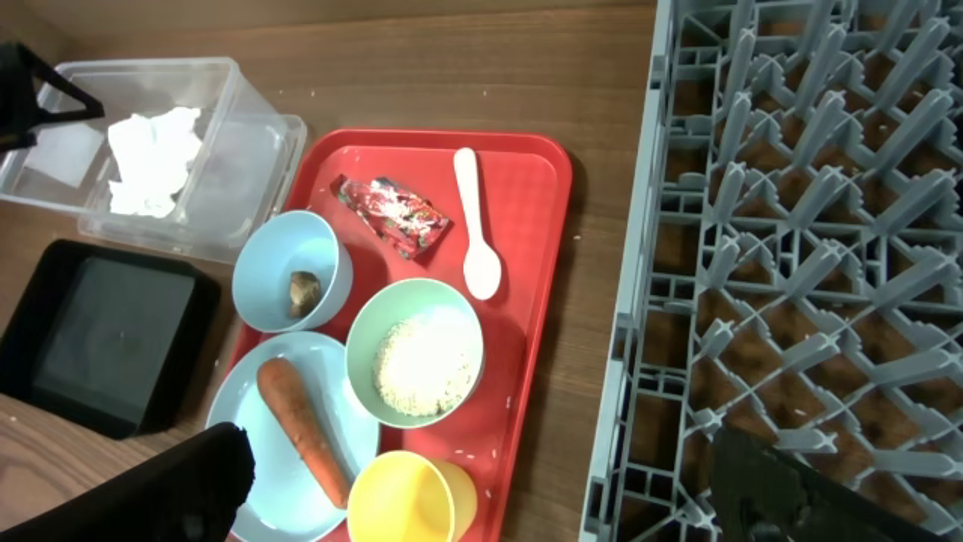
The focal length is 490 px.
**If I slice the image with a vertical cut through the gripper, which piece, left or right, would contain the carrot?**
left

**If this photo were flipped left-to-right, on which side would the carrot appear, right or left?**
right

**Suppose the picture is rotated 360 degrees. Which side of the gripper would the red wrapper then be on, right or left?**
left

